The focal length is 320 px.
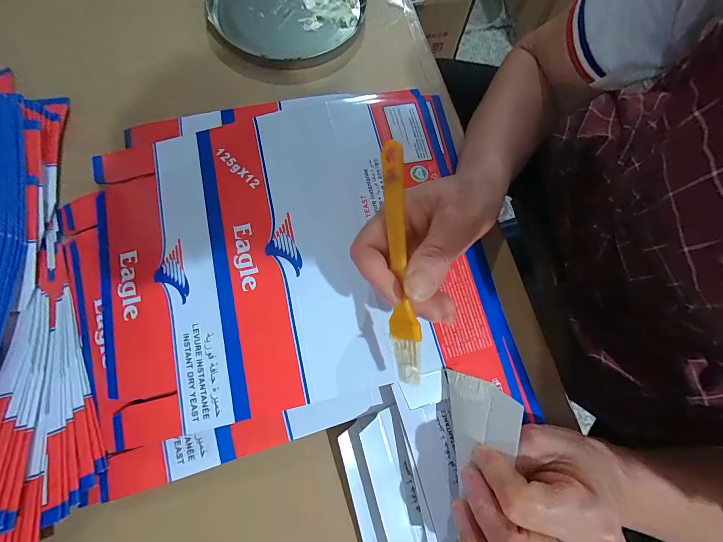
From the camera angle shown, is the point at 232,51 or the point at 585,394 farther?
the point at 585,394

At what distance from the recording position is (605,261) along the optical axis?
0.363 metres

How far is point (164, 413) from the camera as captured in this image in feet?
0.727

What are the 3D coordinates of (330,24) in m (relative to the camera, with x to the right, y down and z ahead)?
(-0.034, -0.268, 0.344)

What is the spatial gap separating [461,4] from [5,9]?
0.962 metres

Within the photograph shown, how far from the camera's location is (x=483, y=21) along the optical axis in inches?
54.14

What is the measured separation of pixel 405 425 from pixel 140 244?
9.49 inches

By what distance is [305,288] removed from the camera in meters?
0.237

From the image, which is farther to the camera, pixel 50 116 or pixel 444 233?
pixel 50 116

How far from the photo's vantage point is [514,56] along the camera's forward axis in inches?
12.13

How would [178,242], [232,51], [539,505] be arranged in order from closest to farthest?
[539,505] < [178,242] < [232,51]

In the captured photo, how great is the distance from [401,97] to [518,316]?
22.5 centimetres

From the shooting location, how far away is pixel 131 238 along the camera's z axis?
0.249 m

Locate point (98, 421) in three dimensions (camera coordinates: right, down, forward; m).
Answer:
(-0.191, 0.109, 0.230)

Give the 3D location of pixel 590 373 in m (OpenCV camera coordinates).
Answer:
(0.280, 0.126, 0.387)

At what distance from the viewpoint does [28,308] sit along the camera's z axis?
23.6cm

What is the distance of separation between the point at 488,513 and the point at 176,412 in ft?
0.671

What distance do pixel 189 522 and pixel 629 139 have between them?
0.546 meters

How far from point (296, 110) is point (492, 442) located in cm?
29.4

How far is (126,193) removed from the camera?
0.260 metres

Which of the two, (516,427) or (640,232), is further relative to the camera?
(640,232)

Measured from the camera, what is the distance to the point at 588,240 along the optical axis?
37.4cm

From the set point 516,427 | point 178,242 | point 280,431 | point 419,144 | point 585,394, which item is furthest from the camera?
point 585,394
